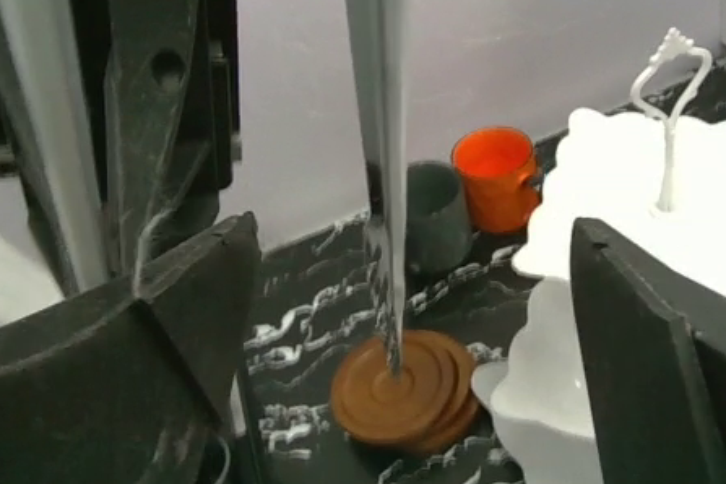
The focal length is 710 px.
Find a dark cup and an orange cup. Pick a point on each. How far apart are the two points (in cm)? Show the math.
Dark cup: at (436, 213), depth: about 70.2 cm
Orange cup: at (497, 176), depth: about 72.2 cm
Gap in the image plane: about 7.2 cm
Depth gap = 72.2 - 70.2 = 2.0 cm
Straight-line distance = sqrt(gap in the image plane^2 + depth gap^2) = sqrt(7.2^2 + 2.0^2) = 7.5 cm
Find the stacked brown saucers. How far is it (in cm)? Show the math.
Pixel: (405, 393)
Opposite edges: (332, 393), (471, 393)
Span in the image = 471 - 332 = 139 px
Actual span: about 12.1 cm
Distance from the camera = focal length * actual span / span in the image = 710 * 12.1 / 139 = 61.8 cm
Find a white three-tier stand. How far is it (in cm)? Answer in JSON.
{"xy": [666, 224], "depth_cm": 39.8}
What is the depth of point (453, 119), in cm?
89.4
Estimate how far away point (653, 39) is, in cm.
95.1
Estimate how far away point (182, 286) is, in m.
0.104
